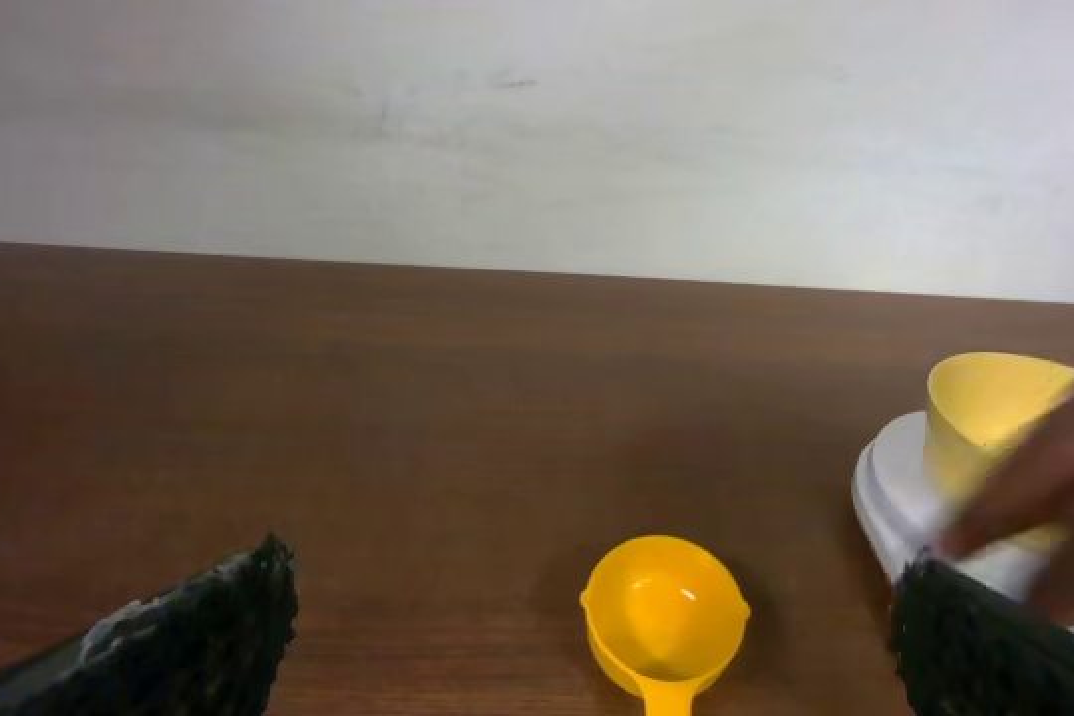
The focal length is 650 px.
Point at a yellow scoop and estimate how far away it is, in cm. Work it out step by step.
Position in the image: (665, 603)
Edges: (608, 676), (717, 560)
Apparent size = sqrt((717 - 608)**2 + (676 - 560)**2) = 159 px
True size ~ 6.7 cm
Depth = focal length * true size / apparent size = 650 * 6.7 / 159 = 27.4 cm
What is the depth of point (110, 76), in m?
0.521
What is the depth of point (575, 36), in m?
0.522
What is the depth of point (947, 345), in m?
0.560
